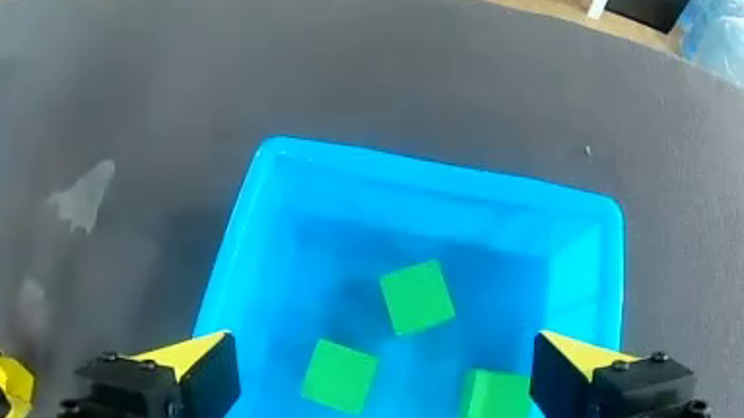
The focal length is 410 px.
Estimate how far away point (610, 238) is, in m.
0.165
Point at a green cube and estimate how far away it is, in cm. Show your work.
Pixel: (414, 294)
Edge pixels: (387, 308), (446, 289)
Size in pixels = sqrt((446 - 387)^2 + (308 - 289)^2) = 62 px
Real size: about 2.9 cm
Distance = focal length * real size / size in pixels = 410 * 2.9 / 62 = 19.2 cm
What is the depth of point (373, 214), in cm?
21.5
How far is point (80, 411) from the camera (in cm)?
5.2
